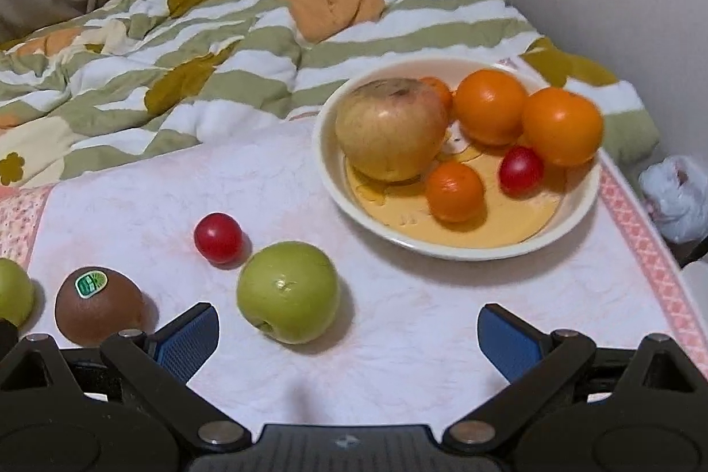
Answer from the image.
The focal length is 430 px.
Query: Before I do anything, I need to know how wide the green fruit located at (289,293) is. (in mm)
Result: Looks like 54 millimeters.
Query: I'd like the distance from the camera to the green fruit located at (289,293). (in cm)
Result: 20.5 centimeters, roughly.
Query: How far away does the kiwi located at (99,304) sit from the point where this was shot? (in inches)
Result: I'd estimate 8.4 inches.
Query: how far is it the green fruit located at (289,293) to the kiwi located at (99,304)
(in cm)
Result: Best guess: 11.6 centimeters.
